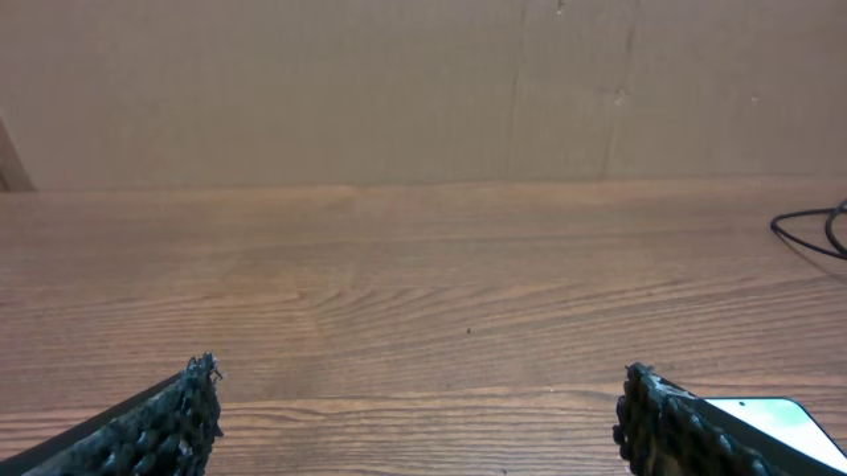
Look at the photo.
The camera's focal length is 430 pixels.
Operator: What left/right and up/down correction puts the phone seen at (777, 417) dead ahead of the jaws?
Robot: 22.6 centimeters right, 15.0 centimeters down
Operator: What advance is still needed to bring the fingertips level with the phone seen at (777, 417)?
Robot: approx. 12.4 centimeters
